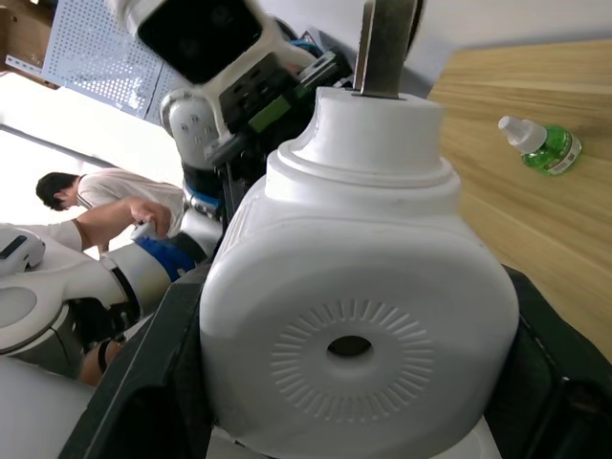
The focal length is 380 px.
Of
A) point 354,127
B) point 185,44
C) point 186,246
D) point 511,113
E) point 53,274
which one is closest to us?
point 354,127

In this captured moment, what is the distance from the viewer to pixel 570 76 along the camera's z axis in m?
0.381

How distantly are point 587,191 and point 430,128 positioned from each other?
344mm

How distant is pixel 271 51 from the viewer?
17.0cm

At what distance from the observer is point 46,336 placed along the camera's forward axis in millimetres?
248

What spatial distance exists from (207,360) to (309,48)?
0.198m

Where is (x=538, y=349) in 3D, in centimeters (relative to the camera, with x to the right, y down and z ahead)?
(3.8, 2.0, 6.0)

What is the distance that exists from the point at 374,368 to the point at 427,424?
0.68 inches

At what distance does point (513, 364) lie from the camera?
0.067m

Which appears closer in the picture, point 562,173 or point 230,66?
point 230,66

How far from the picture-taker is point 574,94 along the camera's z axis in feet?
1.212

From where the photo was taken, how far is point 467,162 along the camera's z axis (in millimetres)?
490

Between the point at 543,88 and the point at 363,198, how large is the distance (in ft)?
1.503

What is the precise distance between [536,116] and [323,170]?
0.440 m

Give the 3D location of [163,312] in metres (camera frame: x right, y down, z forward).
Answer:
(-0.027, 0.016, 0.072)

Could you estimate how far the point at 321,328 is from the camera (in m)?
0.065

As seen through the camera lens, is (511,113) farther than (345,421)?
Yes

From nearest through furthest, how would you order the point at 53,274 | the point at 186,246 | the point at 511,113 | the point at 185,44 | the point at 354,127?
1. the point at 354,127
2. the point at 185,44
3. the point at 53,274
4. the point at 186,246
5. the point at 511,113

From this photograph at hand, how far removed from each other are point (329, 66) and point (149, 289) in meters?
0.223

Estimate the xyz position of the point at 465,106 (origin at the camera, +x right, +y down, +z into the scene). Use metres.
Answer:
(0.235, -0.176, 0.540)

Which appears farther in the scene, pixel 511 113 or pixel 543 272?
pixel 511 113

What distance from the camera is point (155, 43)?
0.145 meters

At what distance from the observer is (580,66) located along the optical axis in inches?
14.73
